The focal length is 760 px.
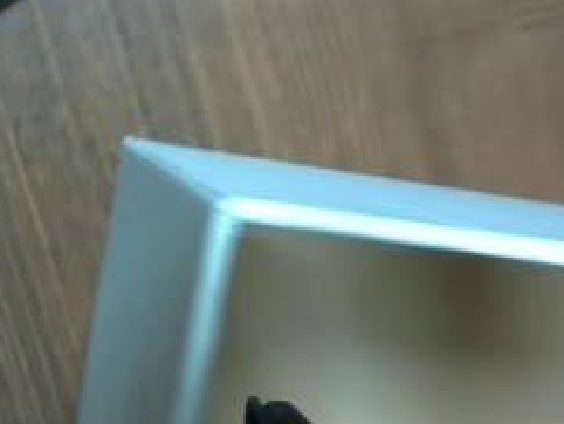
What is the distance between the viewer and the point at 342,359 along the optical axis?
0.206 m

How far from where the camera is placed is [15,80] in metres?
0.169

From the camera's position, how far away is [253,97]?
0.188m

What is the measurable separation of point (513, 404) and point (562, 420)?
16 mm

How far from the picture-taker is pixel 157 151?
6.38 inches

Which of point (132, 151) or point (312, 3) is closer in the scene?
point (132, 151)

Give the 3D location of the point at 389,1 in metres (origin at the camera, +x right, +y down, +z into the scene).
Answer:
(0.026, -0.053, 0.195)

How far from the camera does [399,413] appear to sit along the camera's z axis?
0.702ft

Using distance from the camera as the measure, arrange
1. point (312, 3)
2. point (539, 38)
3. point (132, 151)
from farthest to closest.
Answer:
point (539, 38) → point (312, 3) → point (132, 151)

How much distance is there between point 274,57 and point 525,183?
0.075 m

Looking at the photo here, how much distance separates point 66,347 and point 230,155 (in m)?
0.062

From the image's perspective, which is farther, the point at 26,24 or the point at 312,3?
the point at 312,3

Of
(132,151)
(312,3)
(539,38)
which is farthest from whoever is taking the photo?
(539,38)

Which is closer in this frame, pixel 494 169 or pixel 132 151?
pixel 132 151

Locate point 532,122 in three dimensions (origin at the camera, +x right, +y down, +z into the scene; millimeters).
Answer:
(63, -24, 212)

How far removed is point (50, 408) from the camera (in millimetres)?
185

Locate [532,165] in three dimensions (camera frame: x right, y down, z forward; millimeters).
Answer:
(64, -13, 214)

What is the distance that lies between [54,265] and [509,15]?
131 millimetres

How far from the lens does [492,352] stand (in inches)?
8.59

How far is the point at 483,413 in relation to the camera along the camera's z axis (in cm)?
22.1

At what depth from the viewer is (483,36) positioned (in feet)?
0.669

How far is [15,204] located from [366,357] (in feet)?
0.323

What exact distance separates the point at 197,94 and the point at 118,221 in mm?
38
